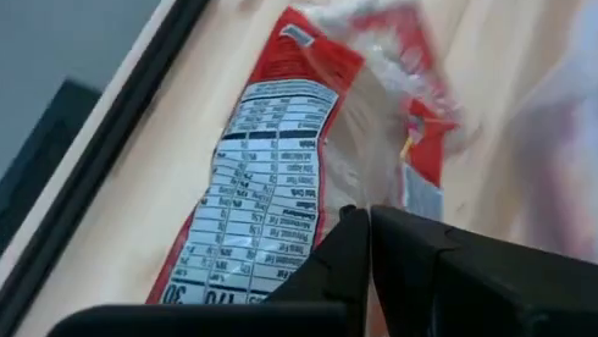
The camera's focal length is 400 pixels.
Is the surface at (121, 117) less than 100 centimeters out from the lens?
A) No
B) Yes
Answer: B
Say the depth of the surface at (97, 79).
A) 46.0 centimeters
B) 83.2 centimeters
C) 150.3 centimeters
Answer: C
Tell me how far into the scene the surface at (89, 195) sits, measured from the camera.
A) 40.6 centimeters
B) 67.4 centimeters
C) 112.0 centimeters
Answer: A
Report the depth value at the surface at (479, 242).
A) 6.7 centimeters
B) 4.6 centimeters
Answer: A
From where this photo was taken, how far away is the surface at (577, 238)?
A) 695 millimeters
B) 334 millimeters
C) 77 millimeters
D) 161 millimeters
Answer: B
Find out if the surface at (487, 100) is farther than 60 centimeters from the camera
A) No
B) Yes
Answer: A
